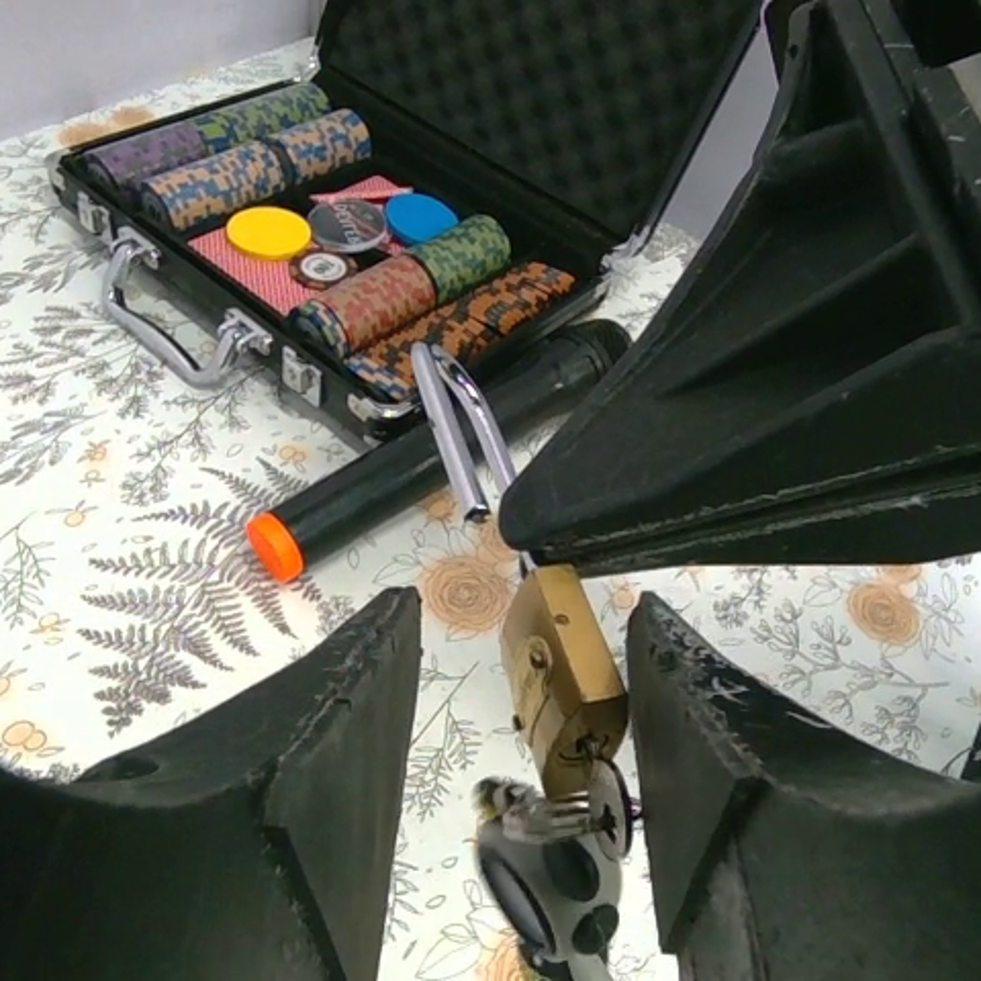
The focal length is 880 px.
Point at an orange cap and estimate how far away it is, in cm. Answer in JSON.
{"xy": [270, 540], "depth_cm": 38.9}
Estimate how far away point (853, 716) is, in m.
0.42
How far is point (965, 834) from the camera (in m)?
0.04
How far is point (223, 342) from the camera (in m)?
0.47
